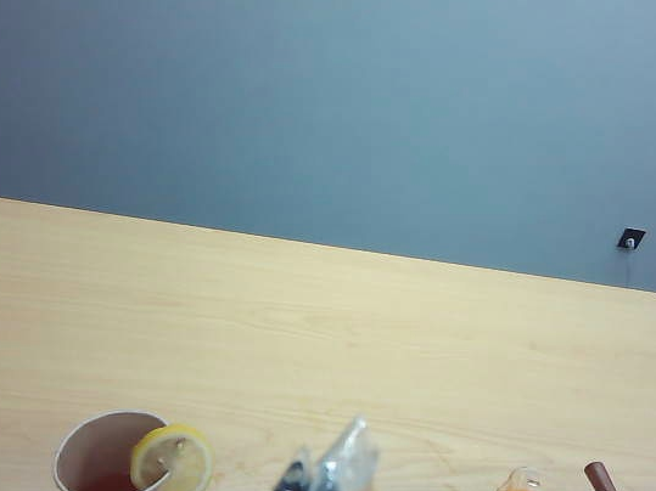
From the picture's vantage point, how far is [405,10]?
63.64 inches

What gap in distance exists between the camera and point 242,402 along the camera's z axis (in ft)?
1.808

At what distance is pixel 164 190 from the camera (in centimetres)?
191.1

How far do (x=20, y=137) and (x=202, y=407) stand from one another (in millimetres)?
1638

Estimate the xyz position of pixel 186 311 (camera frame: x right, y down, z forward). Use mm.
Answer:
(-164, 78, 655)

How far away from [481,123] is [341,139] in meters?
0.464

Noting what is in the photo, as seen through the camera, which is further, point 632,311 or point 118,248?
point 632,311

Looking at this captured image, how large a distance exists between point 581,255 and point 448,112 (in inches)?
33.96

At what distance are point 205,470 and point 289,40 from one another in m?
1.490

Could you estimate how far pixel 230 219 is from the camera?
196.6cm

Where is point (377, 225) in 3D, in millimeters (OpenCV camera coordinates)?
(181, -73, 1993)

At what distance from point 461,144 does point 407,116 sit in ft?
0.715

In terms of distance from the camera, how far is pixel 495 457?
1.794ft

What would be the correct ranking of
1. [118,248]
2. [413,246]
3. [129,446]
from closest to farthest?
1. [129,446]
2. [118,248]
3. [413,246]

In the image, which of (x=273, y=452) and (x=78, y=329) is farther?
(x=78, y=329)

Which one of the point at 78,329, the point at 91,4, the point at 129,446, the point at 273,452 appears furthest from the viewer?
the point at 91,4

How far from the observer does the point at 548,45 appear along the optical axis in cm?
168.6

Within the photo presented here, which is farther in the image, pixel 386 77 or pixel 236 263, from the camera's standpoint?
pixel 386 77

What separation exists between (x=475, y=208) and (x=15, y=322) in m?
1.648

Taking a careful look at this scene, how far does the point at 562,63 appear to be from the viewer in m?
1.720

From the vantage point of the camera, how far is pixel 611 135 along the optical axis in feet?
6.122

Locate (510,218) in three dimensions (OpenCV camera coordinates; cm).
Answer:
(67.7, -10.2, 201.9)

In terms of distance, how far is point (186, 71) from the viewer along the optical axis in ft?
5.615
